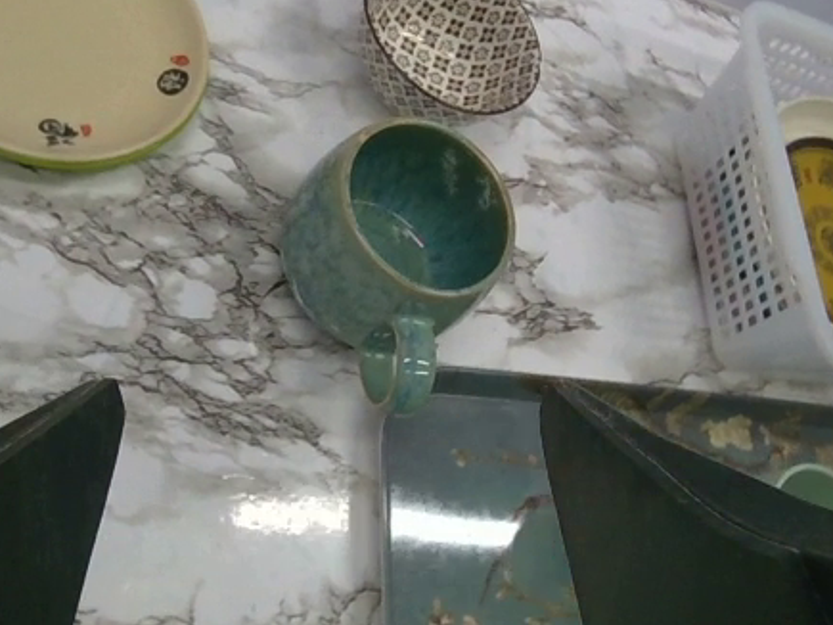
Q: Compute the distance along the gripper's forward axis from the finger tips to the dark teal mug. Tell me briefly.
A: Something like 215 mm.
Q: Does the grey crumb-strewn tray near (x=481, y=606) lie left or right of the jaws? Tell me briefly.
A: Right, I think.
Q: To get my fingers lined up with the dark teal mug, which way and how far do I move sideways? Tell me briefly.
A: It comes to 27 mm right.
Q: What's the left-right separation from the fingertips to the lime-rimmed cream plate near (x=35, y=22)? Tell me briefly.
A: About 158 mm left, I think.
